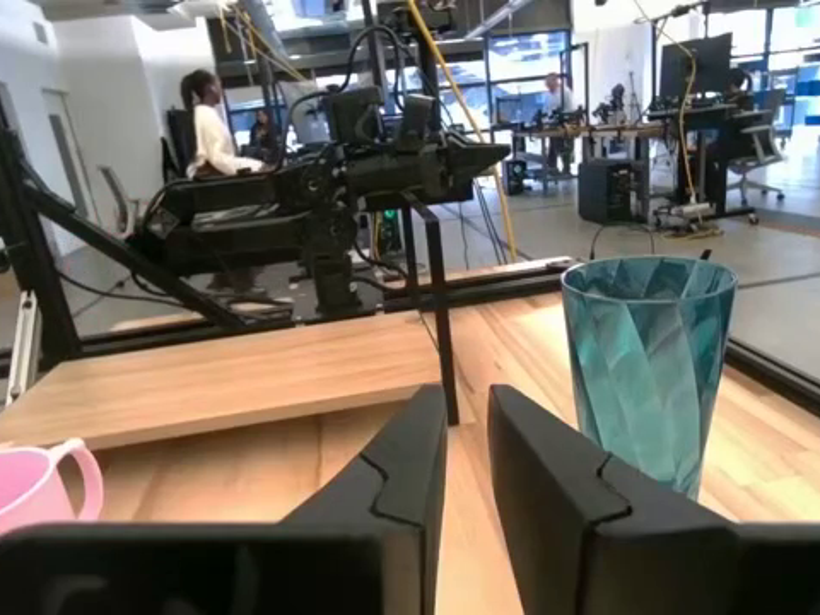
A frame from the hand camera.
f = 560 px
Is the gripper located left or right of the handle at (70,446) in the camera view? right
Can you tell me whether moving the gripper 0.12 metres forward would bring its fingertips beyond the handle at (70,446)? Yes or no? no
